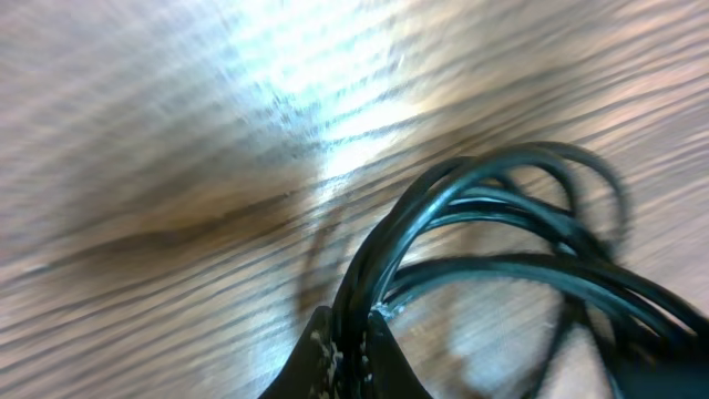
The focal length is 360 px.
Tell me how far into the scene pixel (298, 173) sits, measured from the camera. -> About 12.7 centimetres.
From pixel (291, 55), how far is pixel (74, 238)? -> About 9.1 centimetres.
How far from the camera would you say pixel (177, 339) is? -> About 12.4 centimetres.
